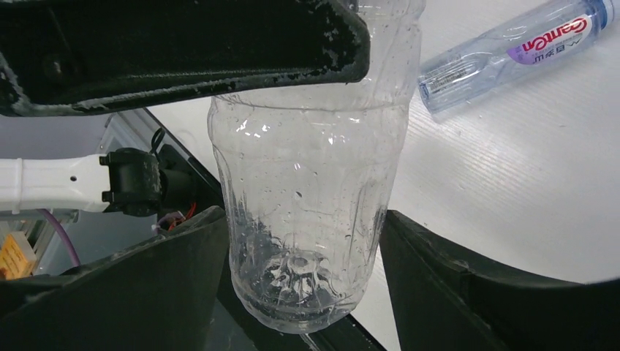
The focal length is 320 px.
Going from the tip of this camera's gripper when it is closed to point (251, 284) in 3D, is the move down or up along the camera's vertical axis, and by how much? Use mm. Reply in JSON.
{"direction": "down", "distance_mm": 28}

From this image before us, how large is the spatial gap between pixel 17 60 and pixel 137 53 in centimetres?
2.5

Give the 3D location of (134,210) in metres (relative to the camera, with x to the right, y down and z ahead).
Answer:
(-0.228, 0.047, 0.412)

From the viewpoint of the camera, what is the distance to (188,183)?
0.505 meters

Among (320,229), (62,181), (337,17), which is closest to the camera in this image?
(337,17)

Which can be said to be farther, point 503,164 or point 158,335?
point 503,164

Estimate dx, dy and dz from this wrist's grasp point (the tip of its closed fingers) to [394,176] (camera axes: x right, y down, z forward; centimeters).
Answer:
(10.7, -1.5, 23.1)

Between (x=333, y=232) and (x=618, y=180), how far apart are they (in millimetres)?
314

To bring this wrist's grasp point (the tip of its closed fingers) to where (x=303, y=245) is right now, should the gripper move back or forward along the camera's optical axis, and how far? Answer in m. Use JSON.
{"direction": "back", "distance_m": 0.021}

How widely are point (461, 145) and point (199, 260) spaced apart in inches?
12.69

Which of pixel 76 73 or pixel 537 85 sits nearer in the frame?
pixel 76 73

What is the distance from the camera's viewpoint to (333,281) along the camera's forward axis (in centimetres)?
13.4

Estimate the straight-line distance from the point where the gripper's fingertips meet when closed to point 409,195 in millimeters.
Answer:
252

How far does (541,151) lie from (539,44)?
0.338 ft

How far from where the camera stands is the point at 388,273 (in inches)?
5.22

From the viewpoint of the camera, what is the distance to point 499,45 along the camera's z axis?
29.4cm

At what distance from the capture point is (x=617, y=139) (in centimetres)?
28.8

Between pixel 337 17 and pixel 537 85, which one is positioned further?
pixel 537 85

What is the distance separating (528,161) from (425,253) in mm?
298

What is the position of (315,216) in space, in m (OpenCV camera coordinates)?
(0.003, 0.017, 0.125)

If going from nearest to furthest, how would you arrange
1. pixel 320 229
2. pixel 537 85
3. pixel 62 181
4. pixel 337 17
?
pixel 337 17 < pixel 320 229 < pixel 537 85 < pixel 62 181

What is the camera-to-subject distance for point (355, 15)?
0.073 metres

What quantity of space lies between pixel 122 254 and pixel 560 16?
0.369 meters

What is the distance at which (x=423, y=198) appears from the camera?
0.362 meters

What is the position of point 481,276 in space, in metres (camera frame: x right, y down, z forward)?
(0.039, 0.023, 0.070)

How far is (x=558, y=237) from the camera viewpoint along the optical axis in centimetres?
30.0

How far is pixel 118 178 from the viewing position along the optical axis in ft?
1.291
